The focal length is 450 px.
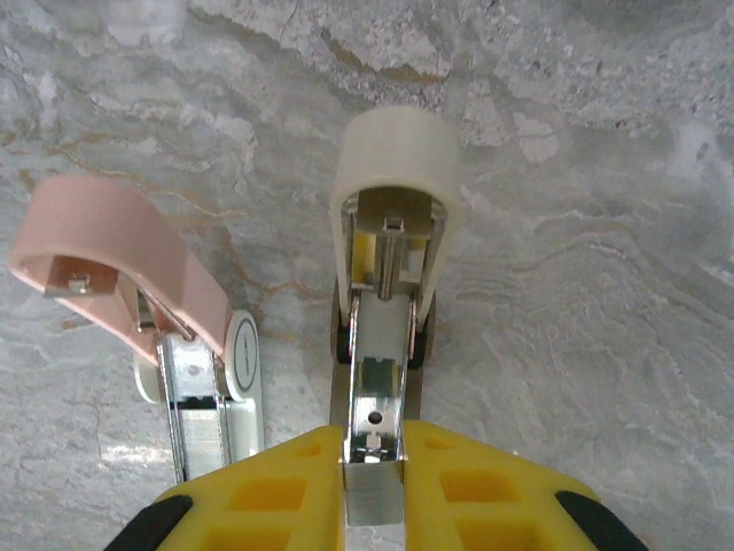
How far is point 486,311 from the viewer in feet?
0.459

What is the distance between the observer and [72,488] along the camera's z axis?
148 millimetres

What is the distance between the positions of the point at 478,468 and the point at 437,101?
0.105m

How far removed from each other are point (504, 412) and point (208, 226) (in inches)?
4.36

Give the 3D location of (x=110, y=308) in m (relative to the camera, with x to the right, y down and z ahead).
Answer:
(-0.058, 0.007, 0.101)

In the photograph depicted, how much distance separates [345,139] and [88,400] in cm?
12.9

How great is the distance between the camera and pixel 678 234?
0.136 meters

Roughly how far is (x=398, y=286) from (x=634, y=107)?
93 millimetres

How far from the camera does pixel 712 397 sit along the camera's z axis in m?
0.140

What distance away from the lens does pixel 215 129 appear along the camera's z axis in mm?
138

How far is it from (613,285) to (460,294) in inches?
1.87

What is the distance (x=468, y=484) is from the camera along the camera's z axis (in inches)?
2.83

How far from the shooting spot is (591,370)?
5.54 inches

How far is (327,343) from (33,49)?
5.06 inches

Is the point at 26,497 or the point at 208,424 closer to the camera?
the point at 208,424

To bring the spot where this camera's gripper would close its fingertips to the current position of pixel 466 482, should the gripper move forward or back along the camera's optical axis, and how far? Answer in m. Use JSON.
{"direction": "back", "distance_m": 0.022}

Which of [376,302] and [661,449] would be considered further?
[661,449]

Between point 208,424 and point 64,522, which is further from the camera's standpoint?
point 64,522

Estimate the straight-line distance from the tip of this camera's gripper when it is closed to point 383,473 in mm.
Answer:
10

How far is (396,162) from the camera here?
6.9 cm

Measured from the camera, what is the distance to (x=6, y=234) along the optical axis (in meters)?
0.142

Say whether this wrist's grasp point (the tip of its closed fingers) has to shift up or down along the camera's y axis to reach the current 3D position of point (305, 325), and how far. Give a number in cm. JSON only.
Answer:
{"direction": "up", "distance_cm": 2.0}

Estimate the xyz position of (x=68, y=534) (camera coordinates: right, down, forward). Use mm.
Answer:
(-101, 87, 150)

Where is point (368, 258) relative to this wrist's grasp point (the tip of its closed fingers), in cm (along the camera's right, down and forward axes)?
(-0.1, -3.9, 0.4)

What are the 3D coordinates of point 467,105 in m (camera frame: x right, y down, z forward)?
(0.030, -0.052, 0.135)
